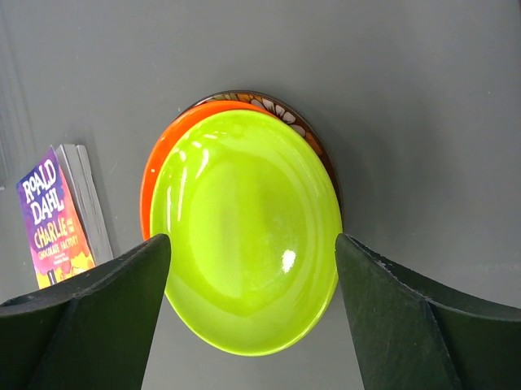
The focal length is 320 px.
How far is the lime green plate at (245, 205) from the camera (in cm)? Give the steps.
True size ~ 14.6 cm
Opposite edges: (220, 113), (275, 351)
Apparent size = sqrt((275 - 220)**2 + (351 - 113)**2) = 244 px
Distance from the camera = focal length * true size / apparent size = 320 * 14.6 / 244 = 19.1 cm
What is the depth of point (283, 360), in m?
0.225
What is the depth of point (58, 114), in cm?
34.2
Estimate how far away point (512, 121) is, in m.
0.152
